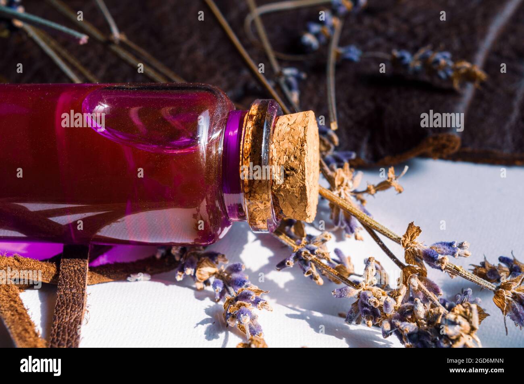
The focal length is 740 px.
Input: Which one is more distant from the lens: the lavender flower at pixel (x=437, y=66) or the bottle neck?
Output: the lavender flower
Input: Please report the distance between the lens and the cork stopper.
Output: about 0.132 m
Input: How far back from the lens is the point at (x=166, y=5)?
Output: about 0.210 m
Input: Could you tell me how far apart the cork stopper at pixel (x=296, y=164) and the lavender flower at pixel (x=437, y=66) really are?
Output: about 0.073 m
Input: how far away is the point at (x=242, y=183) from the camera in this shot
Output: about 0.133 m
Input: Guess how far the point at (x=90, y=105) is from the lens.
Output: about 0.135 m
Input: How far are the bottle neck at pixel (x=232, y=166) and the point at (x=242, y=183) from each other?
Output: about 0.004 m
